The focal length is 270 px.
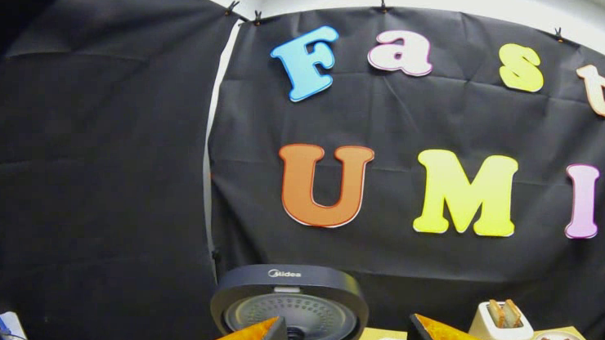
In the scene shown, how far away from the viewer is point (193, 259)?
0.882 meters

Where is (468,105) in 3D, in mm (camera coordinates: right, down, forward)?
(528, -270, 715)

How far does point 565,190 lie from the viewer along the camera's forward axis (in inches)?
20.29

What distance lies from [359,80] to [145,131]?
76.4 centimetres

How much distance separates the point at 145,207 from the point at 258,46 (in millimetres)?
854

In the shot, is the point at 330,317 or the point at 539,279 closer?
the point at 330,317

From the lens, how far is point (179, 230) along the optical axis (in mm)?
857

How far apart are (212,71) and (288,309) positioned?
3.453 feet

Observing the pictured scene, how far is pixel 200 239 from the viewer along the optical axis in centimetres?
93.2

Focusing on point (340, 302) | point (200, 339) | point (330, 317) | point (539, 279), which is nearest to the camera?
point (340, 302)

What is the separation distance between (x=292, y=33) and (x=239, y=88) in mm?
352

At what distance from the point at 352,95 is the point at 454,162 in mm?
435

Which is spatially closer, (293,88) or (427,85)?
(427,85)

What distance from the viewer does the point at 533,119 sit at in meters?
0.604

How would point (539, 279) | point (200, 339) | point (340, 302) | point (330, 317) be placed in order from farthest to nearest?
point (200, 339), point (539, 279), point (330, 317), point (340, 302)

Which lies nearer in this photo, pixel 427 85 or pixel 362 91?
pixel 427 85

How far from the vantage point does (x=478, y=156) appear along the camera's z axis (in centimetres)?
68.4

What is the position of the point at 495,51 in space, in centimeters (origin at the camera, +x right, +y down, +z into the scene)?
(66.3, -55.3, 67.8)

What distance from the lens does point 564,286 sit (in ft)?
1.432

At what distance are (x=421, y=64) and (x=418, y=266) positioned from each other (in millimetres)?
785

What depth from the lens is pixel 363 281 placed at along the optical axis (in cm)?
75.2

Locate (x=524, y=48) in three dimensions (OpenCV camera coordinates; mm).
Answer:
(783, -596, 622)

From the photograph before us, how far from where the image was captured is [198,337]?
790 mm
